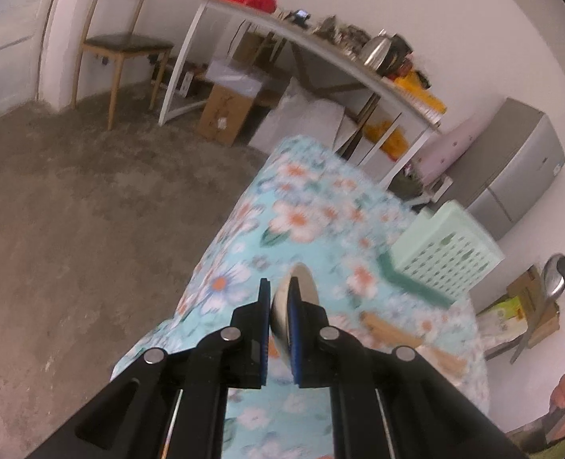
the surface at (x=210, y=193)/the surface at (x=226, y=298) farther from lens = surface at (x=210, y=193)
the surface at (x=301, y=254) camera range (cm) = 25
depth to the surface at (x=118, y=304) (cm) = 52
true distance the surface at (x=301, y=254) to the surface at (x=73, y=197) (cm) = 83
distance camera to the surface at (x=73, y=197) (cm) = 61
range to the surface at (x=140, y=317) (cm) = 54
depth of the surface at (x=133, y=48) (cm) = 68
